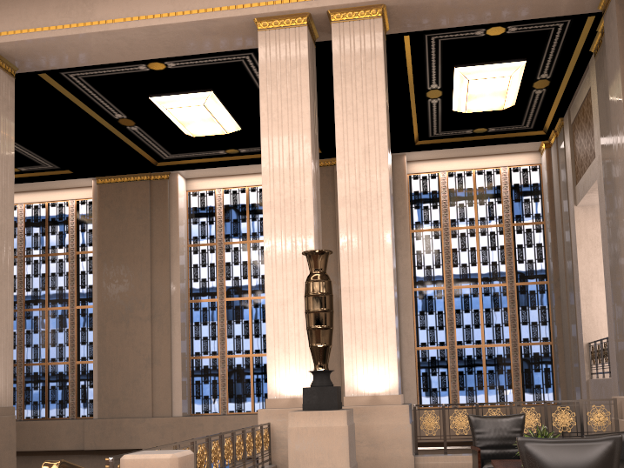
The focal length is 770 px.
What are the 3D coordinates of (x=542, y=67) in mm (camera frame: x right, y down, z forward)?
(3914, -2806, 13361)

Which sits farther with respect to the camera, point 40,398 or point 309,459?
point 40,398

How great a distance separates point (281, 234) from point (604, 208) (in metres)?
5.21

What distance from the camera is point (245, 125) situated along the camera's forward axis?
51.6ft

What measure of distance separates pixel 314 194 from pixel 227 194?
8159 millimetres

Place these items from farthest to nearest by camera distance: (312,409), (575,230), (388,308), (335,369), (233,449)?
(335,369) > (575,230) > (388,308) > (312,409) > (233,449)

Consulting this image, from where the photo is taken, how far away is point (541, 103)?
1499 cm

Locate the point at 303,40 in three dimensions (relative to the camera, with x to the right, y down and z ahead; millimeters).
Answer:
(-119, -2644, 10894)

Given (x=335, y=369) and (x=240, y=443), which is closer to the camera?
(x=240, y=443)

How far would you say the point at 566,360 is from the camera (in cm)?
1565

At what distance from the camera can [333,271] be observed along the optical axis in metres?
17.1

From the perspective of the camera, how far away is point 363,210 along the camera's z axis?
1028 cm

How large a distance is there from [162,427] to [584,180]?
10096 millimetres

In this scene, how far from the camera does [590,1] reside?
427 inches

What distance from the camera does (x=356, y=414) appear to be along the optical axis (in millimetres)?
9504

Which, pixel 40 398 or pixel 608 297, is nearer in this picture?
pixel 608 297

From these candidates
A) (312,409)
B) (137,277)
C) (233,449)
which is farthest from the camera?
(137,277)

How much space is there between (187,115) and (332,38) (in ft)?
14.7

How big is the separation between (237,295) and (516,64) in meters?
8.28

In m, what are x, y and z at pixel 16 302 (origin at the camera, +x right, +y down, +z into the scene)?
(-7.26, 1.68, 18.84)

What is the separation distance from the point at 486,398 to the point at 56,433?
9706mm

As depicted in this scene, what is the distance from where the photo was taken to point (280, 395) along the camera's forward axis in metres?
9.99

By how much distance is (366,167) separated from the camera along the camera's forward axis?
10390 mm
